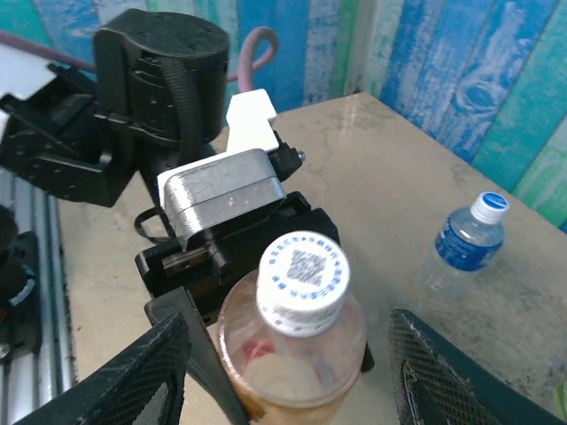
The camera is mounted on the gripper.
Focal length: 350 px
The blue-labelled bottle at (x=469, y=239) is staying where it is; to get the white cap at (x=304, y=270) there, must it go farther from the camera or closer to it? farther
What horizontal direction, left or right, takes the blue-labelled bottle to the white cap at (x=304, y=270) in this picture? left
